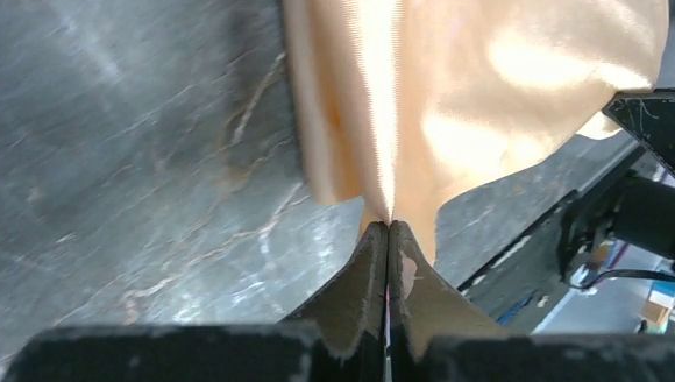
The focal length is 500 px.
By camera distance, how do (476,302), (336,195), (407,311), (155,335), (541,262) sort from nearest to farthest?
(155,335) → (407,311) → (336,195) → (476,302) → (541,262)

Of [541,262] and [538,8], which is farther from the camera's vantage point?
[541,262]

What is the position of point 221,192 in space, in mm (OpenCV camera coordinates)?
(-37, 0, 169)

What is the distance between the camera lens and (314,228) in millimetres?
203

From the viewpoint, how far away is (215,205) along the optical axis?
169 millimetres

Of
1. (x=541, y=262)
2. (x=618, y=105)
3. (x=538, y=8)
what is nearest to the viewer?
(x=538, y=8)

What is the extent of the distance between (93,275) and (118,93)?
0.173 ft

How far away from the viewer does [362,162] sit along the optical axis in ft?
0.502

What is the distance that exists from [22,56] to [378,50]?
9.1cm

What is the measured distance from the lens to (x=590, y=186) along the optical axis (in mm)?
405

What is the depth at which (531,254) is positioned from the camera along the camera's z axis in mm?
364

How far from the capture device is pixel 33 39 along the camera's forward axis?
121mm

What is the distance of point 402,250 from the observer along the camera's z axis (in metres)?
0.116

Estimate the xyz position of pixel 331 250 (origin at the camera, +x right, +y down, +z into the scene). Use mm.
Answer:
(-2, 25, 215)

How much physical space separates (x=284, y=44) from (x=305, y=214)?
0.216 ft

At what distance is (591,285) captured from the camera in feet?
1.542

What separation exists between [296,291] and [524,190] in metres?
0.182

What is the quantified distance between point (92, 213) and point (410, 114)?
122mm

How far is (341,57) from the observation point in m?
0.154

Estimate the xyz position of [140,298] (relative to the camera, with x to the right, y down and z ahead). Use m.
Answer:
(-0.060, 0.033, 0.164)

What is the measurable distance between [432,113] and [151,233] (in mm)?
124

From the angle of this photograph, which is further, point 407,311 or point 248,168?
point 248,168

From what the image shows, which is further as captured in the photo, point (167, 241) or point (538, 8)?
point (538, 8)
